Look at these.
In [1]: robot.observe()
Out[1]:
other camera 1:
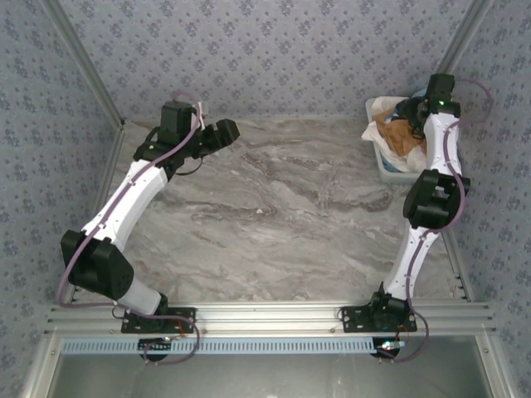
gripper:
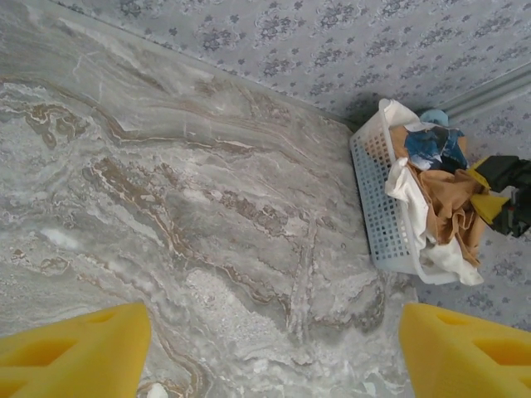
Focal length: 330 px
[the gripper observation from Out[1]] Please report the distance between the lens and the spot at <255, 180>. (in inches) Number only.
19.2
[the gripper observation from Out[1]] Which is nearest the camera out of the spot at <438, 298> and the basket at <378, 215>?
basket at <378, 215>
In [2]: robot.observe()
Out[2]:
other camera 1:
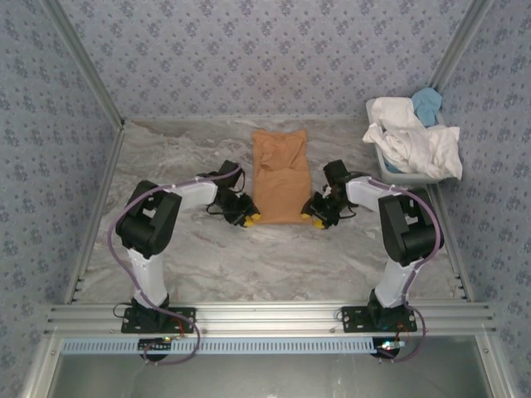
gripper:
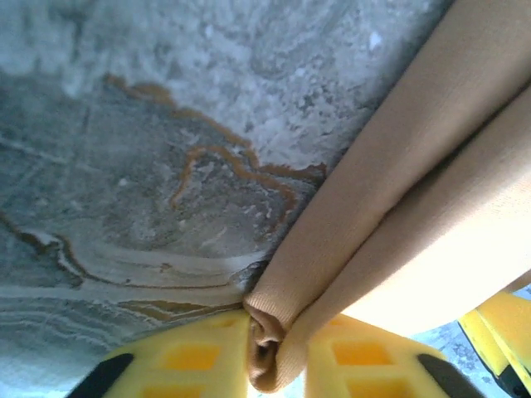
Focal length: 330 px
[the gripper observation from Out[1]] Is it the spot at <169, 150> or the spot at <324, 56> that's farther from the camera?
spot at <324, 56>
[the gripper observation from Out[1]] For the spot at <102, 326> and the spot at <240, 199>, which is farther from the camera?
spot at <240, 199>
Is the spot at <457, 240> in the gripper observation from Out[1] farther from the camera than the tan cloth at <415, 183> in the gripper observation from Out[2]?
Yes.
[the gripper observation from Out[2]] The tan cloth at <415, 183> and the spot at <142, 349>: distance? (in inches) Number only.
2.5
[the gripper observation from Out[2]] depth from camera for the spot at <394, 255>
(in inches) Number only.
2.6
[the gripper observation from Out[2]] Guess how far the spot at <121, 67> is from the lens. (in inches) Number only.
1.4
